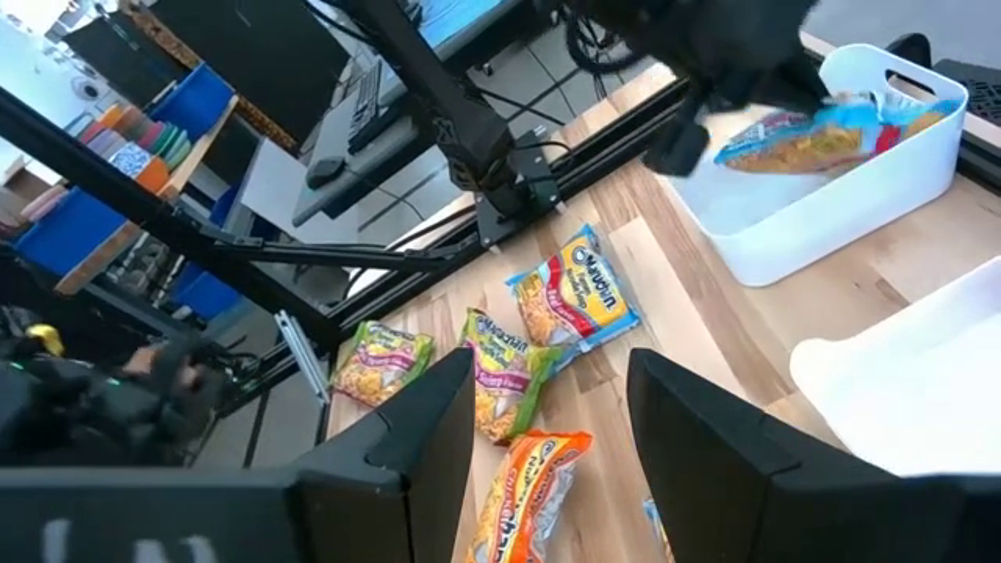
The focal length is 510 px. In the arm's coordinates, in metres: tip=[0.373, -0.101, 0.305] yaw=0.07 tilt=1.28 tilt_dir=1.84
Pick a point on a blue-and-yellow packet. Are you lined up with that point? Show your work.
Blue-and-yellow packet: pixel (821, 138)
Going straight down, the gripper lands: below the image
Gap right in the image ≈ 0.155 m
Gap up in the image ≈ 0.312 m
Image right, in the arm's axes = (cos(yaw), sin(yaw)) = (cos(0.07), sin(0.07)) = (0.998, 0.070)
Image up, in the arm's axes = (-sin(yaw), cos(yaw)) = (-0.070, 0.998)
Move = gap right × image right + gap up × image up = 0.155 × (0.998, 0.070) + 0.312 × (-0.070, 0.998) = (0.133, 0.322) m
Target = tip + move = (0.373, -0.101) + (0.133, 0.322) = (0.506, 0.221) m
Length of the move = √(0.133² + 0.322²) = 0.348 m
Lined up (within 0.02 m)? 0.348 ≥ 0.02, so no
